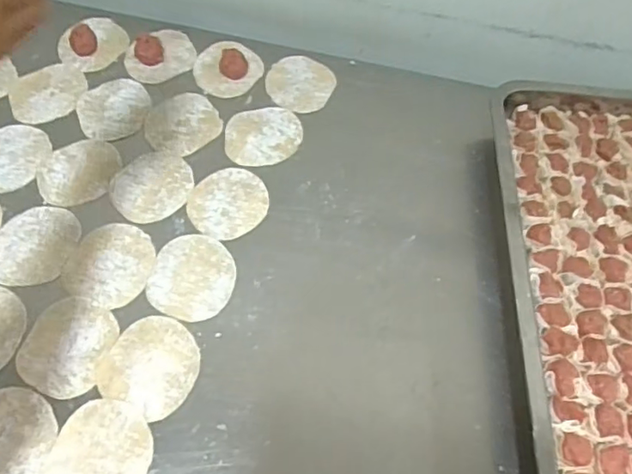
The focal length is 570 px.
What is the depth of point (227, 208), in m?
0.569
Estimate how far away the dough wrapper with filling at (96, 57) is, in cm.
67.5
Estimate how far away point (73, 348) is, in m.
0.488
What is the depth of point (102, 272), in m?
0.531
